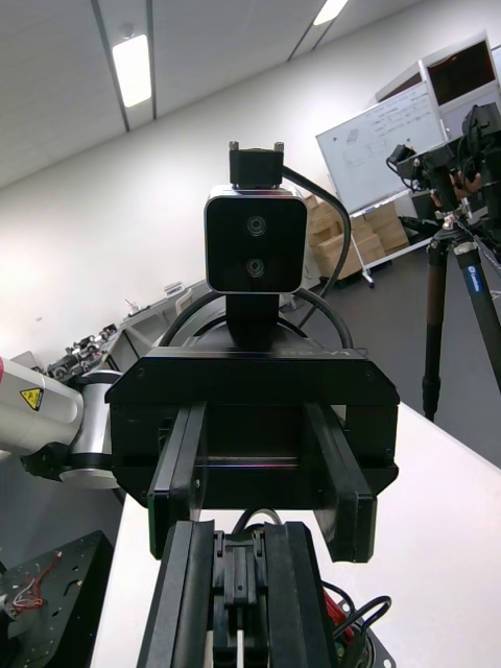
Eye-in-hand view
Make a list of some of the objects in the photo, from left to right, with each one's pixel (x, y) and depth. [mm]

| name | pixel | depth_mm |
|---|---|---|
| black metal plate | [61, 633] | 1522 |
| fluorescent ceiling light | [130, 57] | 3487 |
| cardboard box | [327, 254] | 4642 |
| fluorescent ceiling light | [331, 8] | 4190 |
| whiteboard | [356, 151] | 4158 |
| cardboard box | [383, 219] | 4682 |
| black tripod | [464, 247] | 879 |

